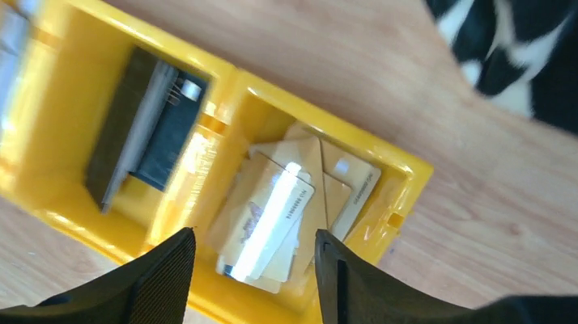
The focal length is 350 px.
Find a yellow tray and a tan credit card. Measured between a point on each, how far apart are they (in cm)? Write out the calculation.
Yellow tray: pixel (84, 34), depth ≈ 22.3 cm
Tan credit card: pixel (270, 197), depth ≈ 26.3 cm
Gap in the image plane ≈ 16.1 cm
Depth gap = 26.3 - 22.3 = 4.0 cm
Straight-line distance = √(gap in the image plane² + depth gap²) = √(16.1² + 4.0²) = 16.6 cm
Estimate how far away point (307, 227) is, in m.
0.262
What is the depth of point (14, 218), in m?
0.333
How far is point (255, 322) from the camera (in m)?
0.257
